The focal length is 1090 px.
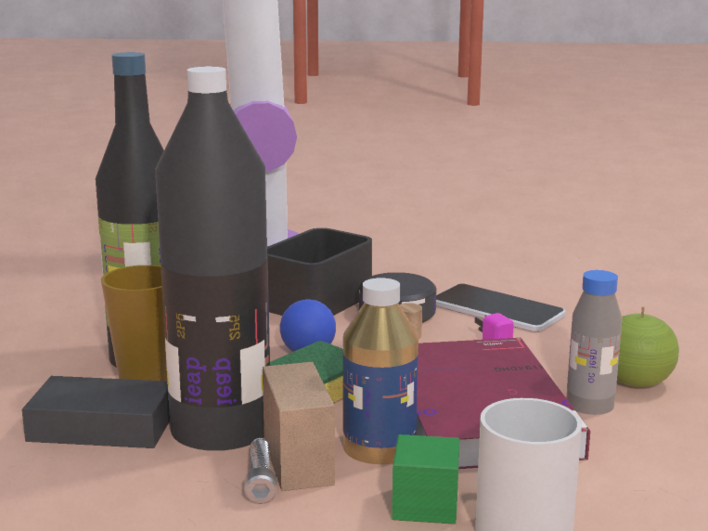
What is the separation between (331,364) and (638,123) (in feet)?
4.543

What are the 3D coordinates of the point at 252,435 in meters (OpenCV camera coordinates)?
(-0.086, 0.144, 0.921)

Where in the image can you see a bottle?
[595,345]

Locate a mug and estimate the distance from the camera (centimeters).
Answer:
(527, 473), 74.1 centimeters

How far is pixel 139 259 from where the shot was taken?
1023 mm

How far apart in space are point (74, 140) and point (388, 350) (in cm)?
133.3

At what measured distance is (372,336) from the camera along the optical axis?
2.824ft

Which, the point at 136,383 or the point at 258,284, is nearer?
the point at 258,284

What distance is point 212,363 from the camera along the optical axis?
2.904 feet

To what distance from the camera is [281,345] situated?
1122 mm

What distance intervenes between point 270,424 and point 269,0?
21.97 inches

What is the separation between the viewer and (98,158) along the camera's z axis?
6.242ft

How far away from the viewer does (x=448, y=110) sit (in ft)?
7.647

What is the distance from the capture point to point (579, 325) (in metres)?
0.958

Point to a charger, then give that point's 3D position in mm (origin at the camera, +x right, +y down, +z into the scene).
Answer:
[495,327], at (142, 62, 1089)

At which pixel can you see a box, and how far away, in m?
(299,426), 0.835 m

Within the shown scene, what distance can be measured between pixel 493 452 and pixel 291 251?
54.6 centimetres

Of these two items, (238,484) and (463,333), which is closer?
(238,484)

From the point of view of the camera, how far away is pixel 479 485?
2.554 ft

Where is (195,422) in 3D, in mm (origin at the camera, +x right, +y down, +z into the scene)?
(-132, 131, 906)

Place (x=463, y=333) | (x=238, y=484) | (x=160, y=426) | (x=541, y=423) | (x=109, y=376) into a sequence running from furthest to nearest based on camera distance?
(x=463, y=333) > (x=109, y=376) > (x=160, y=426) > (x=238, y=484) > (x=541, y=423)
